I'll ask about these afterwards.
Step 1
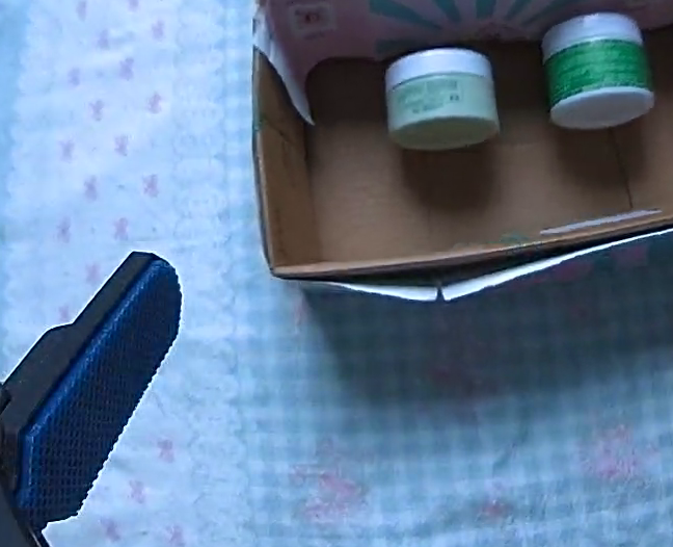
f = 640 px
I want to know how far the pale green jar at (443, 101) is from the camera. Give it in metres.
The camera is 0.371 m from the pale green jar at (443, 101).

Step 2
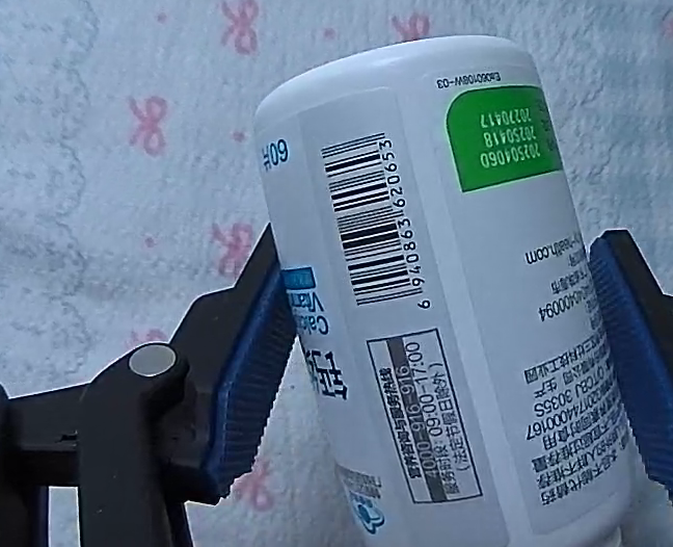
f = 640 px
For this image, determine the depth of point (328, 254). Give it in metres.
Roughly 0.097 m.

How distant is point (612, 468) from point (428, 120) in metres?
My estimate is 0.065 m.

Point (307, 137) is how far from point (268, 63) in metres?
Around 0.108 m, point to point.

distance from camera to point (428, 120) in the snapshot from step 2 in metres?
That's 0.088 m.

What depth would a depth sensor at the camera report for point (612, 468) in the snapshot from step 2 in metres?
The camera is 0.098 m from point (612, 468) in the snapshot from step 2.

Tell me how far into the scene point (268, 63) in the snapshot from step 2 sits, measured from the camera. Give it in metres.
Estimated at 0.192 m.

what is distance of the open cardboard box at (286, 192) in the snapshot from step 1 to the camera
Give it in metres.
Depth: 0.374 m.

